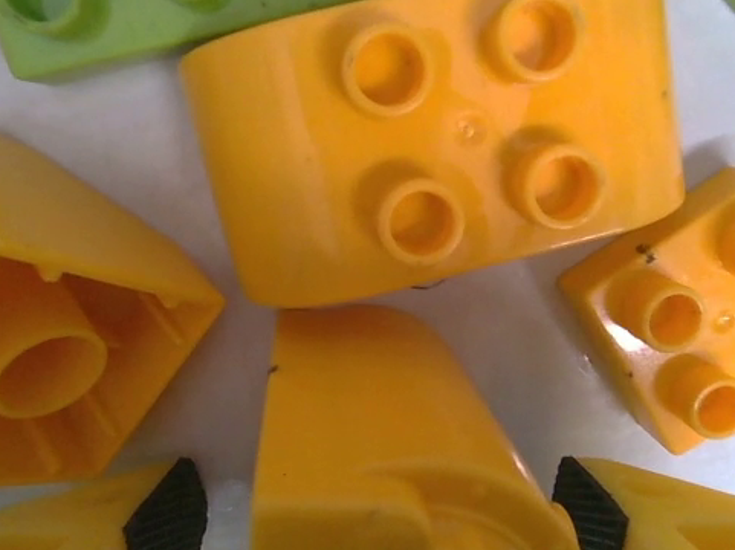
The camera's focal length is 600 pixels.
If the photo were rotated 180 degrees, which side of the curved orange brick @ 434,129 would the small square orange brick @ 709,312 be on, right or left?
Left
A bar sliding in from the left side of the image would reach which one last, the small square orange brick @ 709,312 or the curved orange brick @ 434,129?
The small square orange brick
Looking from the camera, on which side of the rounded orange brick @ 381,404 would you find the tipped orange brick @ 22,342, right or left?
Left
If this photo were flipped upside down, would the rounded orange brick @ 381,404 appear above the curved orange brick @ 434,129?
Yes
